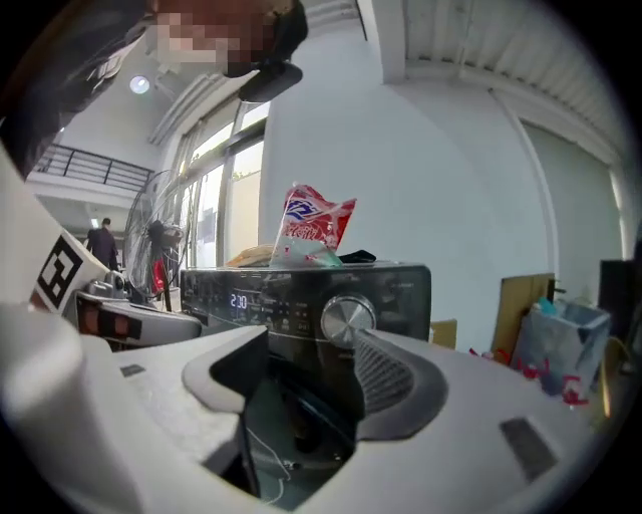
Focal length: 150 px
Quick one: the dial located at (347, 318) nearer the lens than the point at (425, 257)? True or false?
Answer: true
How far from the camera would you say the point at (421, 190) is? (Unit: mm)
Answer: That's 797 mm.
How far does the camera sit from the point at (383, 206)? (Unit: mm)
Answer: 879 mm or so.
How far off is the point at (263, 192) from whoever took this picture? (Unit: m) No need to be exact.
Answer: Around 1.18 m.
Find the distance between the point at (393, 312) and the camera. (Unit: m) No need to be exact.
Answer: It's about 0.17 m away.
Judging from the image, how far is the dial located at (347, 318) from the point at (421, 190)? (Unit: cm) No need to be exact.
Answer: 102 cm
